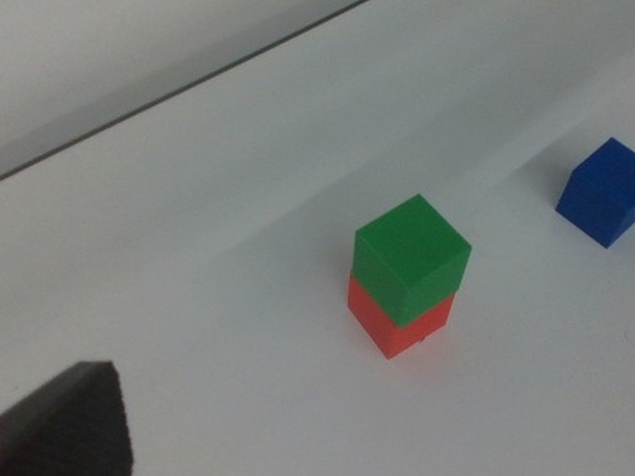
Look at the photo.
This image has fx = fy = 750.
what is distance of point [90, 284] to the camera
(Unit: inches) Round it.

21 inches

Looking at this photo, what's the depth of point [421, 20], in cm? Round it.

72 centimetres

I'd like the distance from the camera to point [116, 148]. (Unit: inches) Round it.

24 inches

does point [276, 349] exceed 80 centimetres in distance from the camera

no

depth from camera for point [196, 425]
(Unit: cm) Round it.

48 centimetres

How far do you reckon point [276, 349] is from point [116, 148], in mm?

219 millimetres

